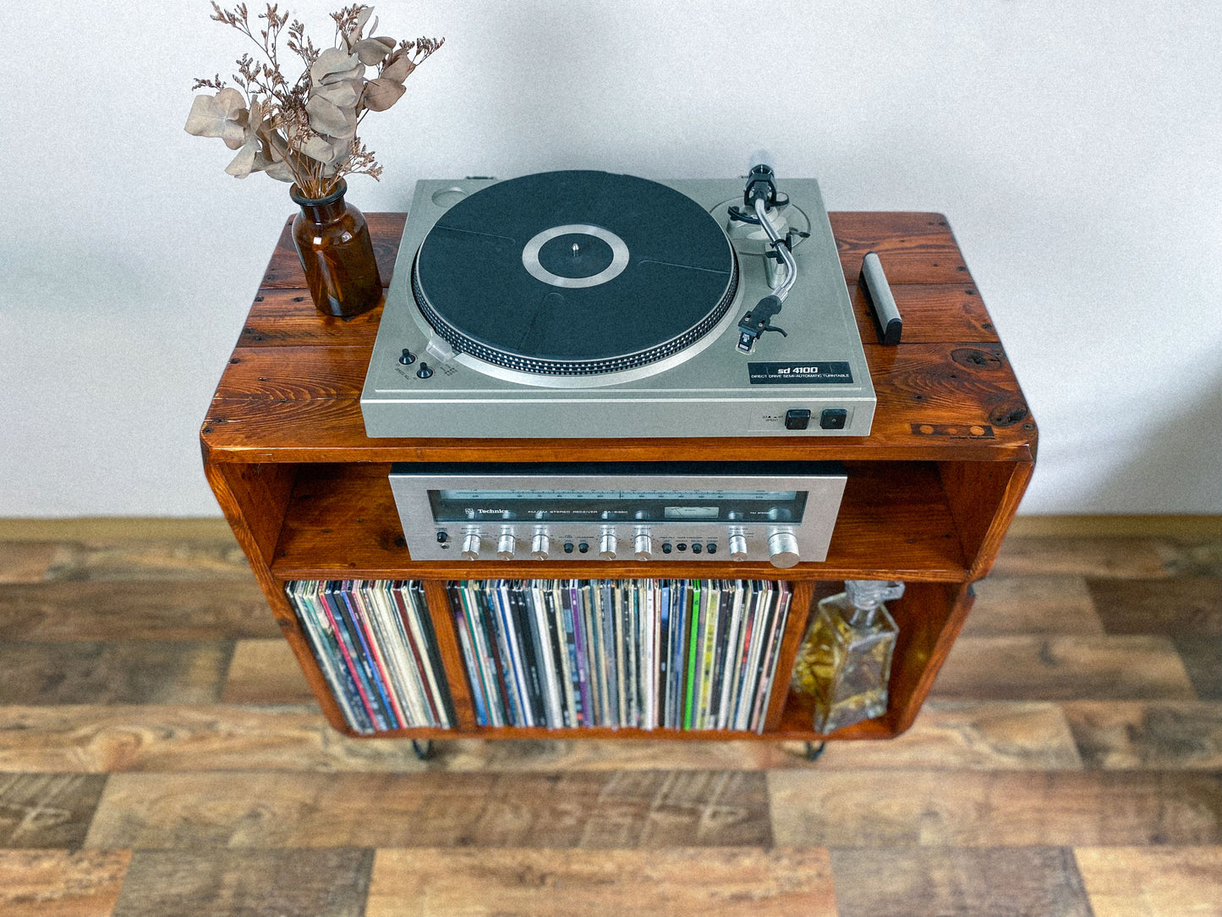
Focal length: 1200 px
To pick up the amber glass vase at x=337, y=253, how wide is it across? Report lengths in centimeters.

about 7.0 centimeters

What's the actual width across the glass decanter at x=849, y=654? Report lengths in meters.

about 0.110 meters

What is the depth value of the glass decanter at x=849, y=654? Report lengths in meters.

about 1.409 meters

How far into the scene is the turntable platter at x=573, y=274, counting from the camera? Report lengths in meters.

about 1.089 meters

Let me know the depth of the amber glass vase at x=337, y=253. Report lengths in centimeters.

about 113.0 centimeters

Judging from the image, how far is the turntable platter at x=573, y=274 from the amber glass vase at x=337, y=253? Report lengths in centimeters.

about 23.0 centimeters

